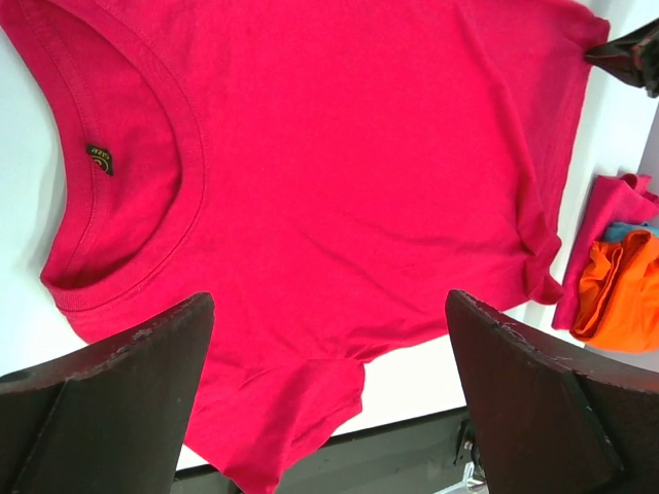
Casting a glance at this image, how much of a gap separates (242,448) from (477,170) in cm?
37.7

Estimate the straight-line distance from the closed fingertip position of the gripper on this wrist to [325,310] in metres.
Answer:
0.233

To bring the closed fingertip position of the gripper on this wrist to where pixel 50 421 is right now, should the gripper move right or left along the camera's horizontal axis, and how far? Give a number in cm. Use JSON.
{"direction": "left", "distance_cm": 4.3}

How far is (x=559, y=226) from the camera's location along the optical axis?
2.003 ft

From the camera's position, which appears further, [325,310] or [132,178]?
[325,310]

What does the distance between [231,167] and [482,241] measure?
0.326 meters

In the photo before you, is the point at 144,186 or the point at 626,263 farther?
the point at 626,263

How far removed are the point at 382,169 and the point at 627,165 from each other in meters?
0.581

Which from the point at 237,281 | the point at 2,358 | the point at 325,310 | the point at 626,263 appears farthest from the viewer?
the point at 626,263

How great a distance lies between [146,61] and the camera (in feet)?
0.821

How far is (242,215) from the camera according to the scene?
311mm

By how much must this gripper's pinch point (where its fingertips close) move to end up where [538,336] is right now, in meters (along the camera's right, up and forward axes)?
(0.052, -0.003, -0.052)

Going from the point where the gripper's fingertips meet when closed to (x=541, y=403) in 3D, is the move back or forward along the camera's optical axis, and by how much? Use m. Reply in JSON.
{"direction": "back", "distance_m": 0.067}

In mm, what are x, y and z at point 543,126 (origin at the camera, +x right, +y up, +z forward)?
(272, 161, 517)

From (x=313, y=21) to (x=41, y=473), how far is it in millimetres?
325

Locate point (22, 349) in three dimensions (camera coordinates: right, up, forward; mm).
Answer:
(-193, -62, 247)

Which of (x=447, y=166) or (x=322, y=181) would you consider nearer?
(x=322, y=181)

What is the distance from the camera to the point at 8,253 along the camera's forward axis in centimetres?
23.2

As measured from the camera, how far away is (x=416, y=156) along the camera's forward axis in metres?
0.401

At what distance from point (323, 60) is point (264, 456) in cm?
35.2

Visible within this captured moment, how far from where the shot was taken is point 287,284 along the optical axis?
1.146ft

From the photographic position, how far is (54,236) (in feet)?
0.798

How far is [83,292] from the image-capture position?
0.248 m

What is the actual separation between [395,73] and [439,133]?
80mm

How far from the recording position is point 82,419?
0.071 meters

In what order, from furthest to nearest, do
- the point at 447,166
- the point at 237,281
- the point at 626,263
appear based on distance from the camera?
the point at 626,263 > the point at 447,166 > the point at 237,281

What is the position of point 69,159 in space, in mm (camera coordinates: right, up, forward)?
(-157, 54, 238)
